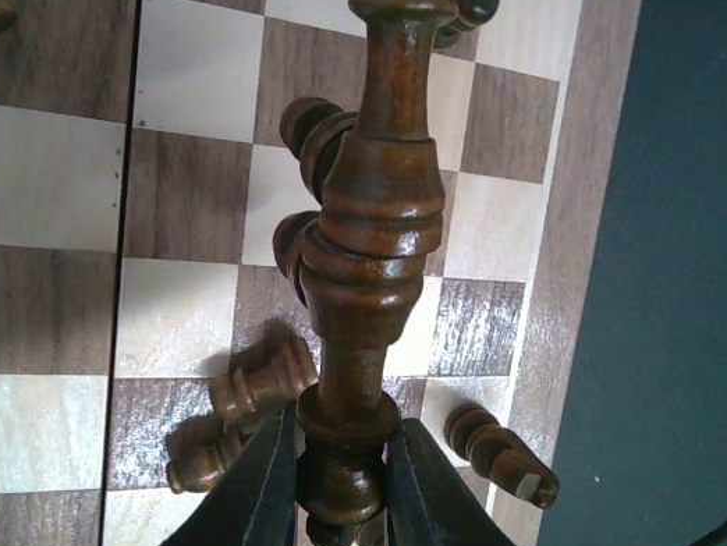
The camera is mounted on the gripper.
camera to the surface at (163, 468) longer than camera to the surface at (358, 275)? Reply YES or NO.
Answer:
YES
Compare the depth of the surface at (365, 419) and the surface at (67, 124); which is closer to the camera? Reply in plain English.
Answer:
The surface at (365, 419) is the nearer one.
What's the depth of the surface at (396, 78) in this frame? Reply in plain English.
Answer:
Somewhere near 6.7cm.
